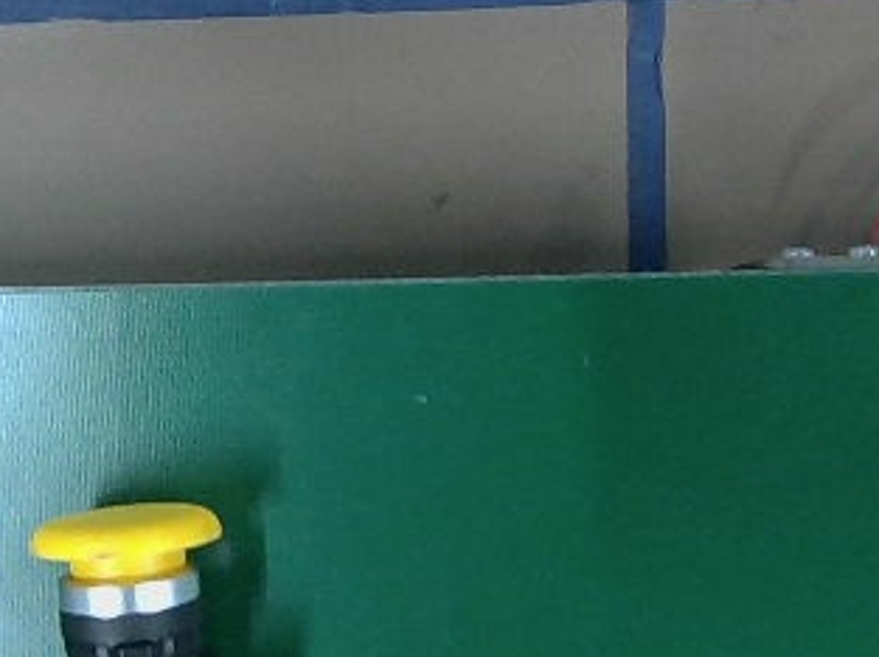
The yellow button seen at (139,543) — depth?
0.265 m

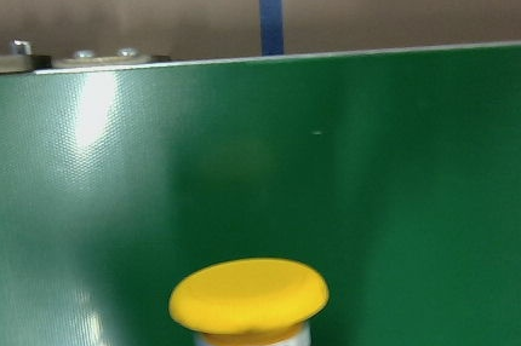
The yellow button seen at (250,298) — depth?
0.147 m

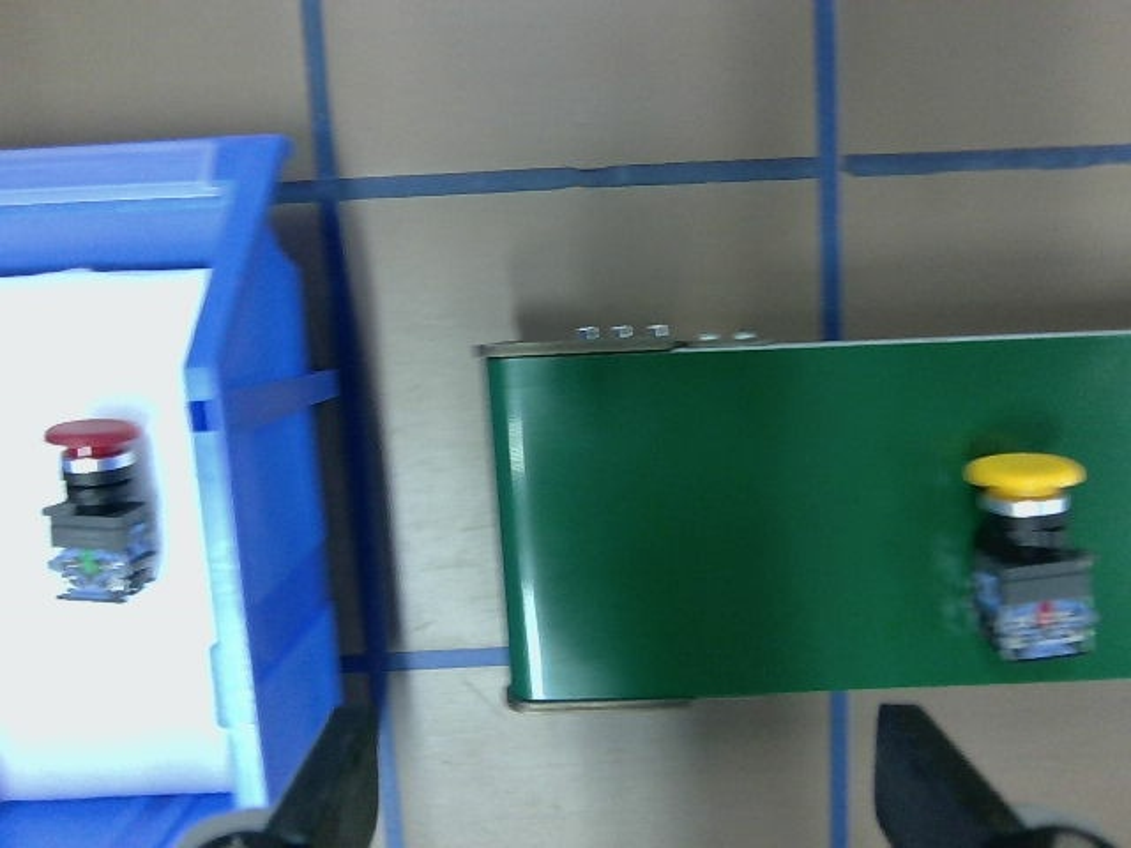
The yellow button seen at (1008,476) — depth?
0.331 m

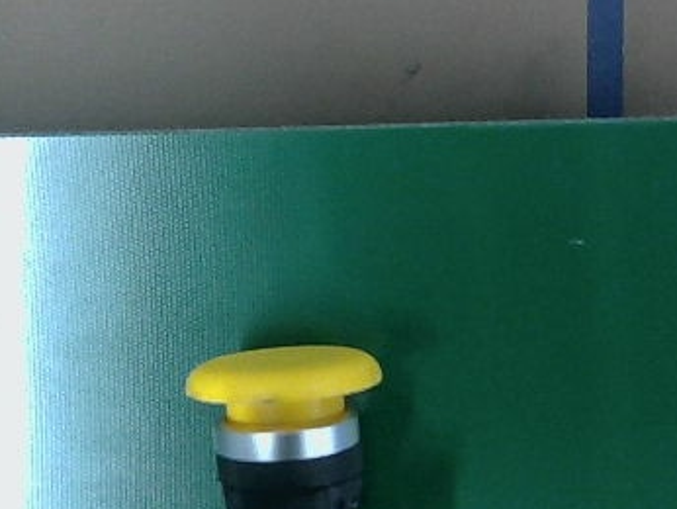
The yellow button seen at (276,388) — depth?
0.184 m

